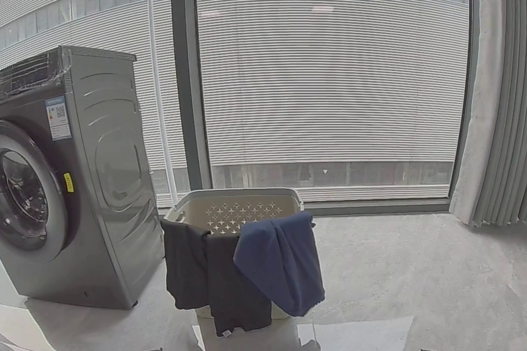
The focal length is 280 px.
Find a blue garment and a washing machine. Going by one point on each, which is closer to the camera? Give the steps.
Blue garment: at (278, 256), depth ≈ 65.3 cm
Washing machine: at (47, 131), depth ≈ 57.5 cm
Compare the depths: 57.5 < 65.3
Answer: washing machine
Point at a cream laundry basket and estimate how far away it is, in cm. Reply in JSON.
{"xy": [217, 211], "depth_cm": 92.6}
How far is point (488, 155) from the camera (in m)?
1.141
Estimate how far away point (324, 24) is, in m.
1.159
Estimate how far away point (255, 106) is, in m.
1.326
